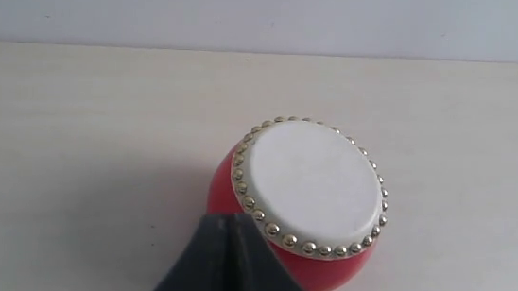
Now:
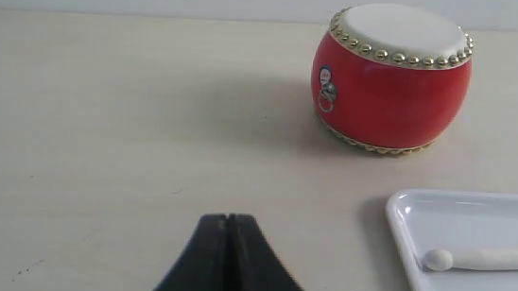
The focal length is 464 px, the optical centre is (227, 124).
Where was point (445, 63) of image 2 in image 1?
[358, 249]
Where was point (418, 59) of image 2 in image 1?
[330, 249]
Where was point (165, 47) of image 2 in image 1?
[21, 110]
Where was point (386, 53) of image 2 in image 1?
[295, 239]
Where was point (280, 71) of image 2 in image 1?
[170, 149]
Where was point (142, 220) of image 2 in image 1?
out of view
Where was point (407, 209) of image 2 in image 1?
out of view
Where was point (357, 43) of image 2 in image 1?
[264, 219]
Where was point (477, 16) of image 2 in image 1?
[383, 45]
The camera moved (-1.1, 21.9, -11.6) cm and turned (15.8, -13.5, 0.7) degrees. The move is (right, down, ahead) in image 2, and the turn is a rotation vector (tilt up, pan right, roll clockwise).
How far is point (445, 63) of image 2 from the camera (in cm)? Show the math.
Same point in image 1: (358, 249)
Lens distortion: small
Corrected for the turn = (358, 249) rotated by (-15.8, 13.5, -0.7) degrees = (519, 424)
Parallax in y = 424 - 63 = 361 px
Pixels from centre = 424 - 124 = 300 px
Depth = (focal length * move down - pixels from centre * move ahead) / parallax = (464 * 21.9 - 300 * (-11.6)) / 361 = (10161.6 - (-3480)) / 361 = 13641.6 / 361 = 37.8 cm
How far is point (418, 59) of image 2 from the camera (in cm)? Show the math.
Same point in image 1: (330, 249)
Lens distortion: small
Corrected for the turn = (330, 249) rotated by (-15.8, 13.5, -0.7) degrees = (480, 420)
Parallax in y = 420 - 59 = 361 px
Pixels from centre = 420 - 124 = 296 px
Depth = (focal length * move down - pixels from centre * move ahead) / parallax = (464 * 21.9 - 296 * (-11.6)) / 361 = (10161.6 - (-3433.6)) / 361 = 13595.2 / 361 = 37.7 cm
